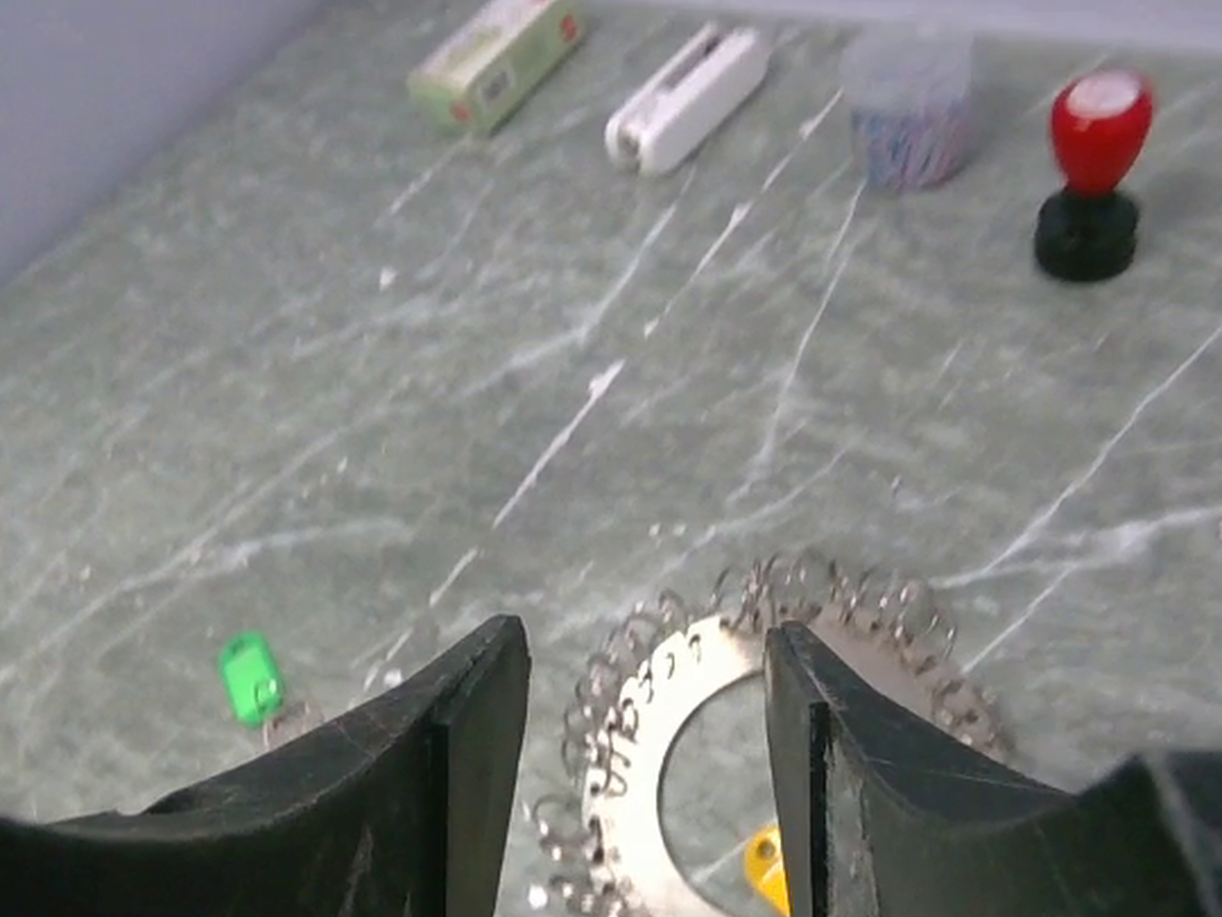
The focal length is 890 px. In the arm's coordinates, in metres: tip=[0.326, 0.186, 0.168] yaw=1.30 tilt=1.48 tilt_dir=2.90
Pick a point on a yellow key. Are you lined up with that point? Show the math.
Yellow key: pixel (761, 852)
Going straight down, the gripper lands at: (811, 860)
Gap right in the image ≈ -0.016 m
Gap up in the image ≈ 0.003 m
Image right, in the arm's axes = (cos(yaw), sin(yaw)) = (cos(1.30), sin(1.30)) = (0.267, 0.964)
Image up, in the arm's axes = (-sin(yaw), cos(yaw)) = (-0.964, 0.267)
Move = gap right × image right + gap up × image up = -0.016 × (0.267, 0.964) + 0.003 × (-0.964, 0.267) = (-0.007, -0.015) m
Goal = tip + move = (0.326, 0.186) + (-0.007, -0.015) = (0.319, 0.171) m
Distance to move = √((-0.007)² + (-0.015)²) = 0.017 m
Lined up (within 0.02 m)? 0.017 < 0.02, so yes
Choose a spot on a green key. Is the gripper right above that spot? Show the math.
Green key: pixel (247, 664)
Going straight down, the gripper lands at: (811, 860)
Gap right in the image ≈ -0.234 m
Gap up in the image ≈ 0.093 m
Image right, in the arm's axes = (cos(yaw), sin(yaw)) = (cos(1.30), sin(1.30)) = (0.267, 0.964)
Image up, in the arm's axes = (-sin(yaw), cos(yaw)) = (-0.964, 0.267)
Move = gap right × image right + gap up × image up = -0.234 × (0.267, 0.964) + 0.093 × (-0.964, 0.267) = (-0.152, -0.201) m
Goal = tip + move = (0.326, 0.186) + (-0.152, -0.201) = (0.174, -0.015) m
Distance to move = √((-0.152)² + (-0.201)²) = 0.252 m
Lined up (within 0.02 m)? 0.252 ≥ 0.02, so no
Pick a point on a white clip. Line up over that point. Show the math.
White clip: pixel (666, 121)
Going straight down, the gripper lands at: (811, 860)
Gap right in the image ≈ -0.043 m
Gap up in the image ≈ 0.374 m
Image right, in the arm's axes = (cos(yaw), sin(yaw)) = (cos(1.30), sin(1.30)) = (0.267, 0.964)
Image up, in the arm's axes = (-sin(yaw), cos(yaw)) = (-0.964, 0.267)
Move = gap right × image right + gap up × image up = -0.043 × (0.267, 0.964) + 0.374 × (-0.964, 0.267) = (-0.372, 0.058) m
Goal = tip + move = (0.326, 0.186) + (-0.372, 0.058) = (-0.046, 0.244) m
Distance to move = √((-0.372)² + 0.058²) = 0.376 m
Lined up already (within 0.02 m)? 0.376 ≥ 0.02, so no
